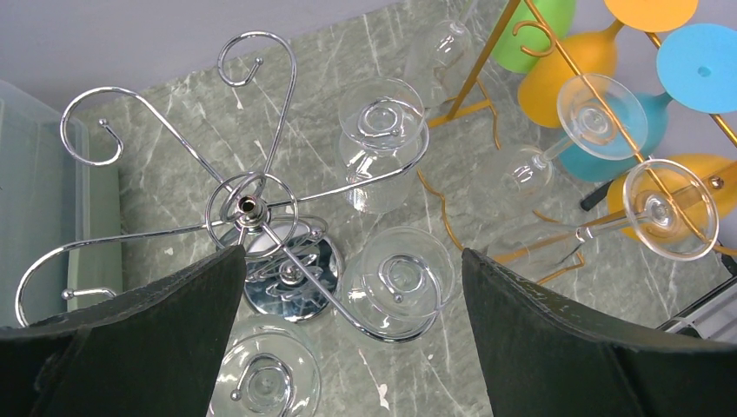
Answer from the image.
Query: I need the depth offset of the spot at (730,193) relative to the spot at (223,346), please. In centimeters, please.
Result: 14.3 cm.
Query: hey which is further back, the spot at (601,248) or the spot at (163,316)
Result: The spot at (601,248).
Query: Say the depth of the spot at (338,82). In centimeters, please.
Result: 64.2 cm.
Query: Is the spot at (505,398) nearer to the camera than the spot at (664,326), or the other way round?
Result: The spot at (505,398).
Query: What is the Euclidean distance between the spot at (163,316) and the spot at (730,193)? In centimeters, please.
Result: 36.5 cm.
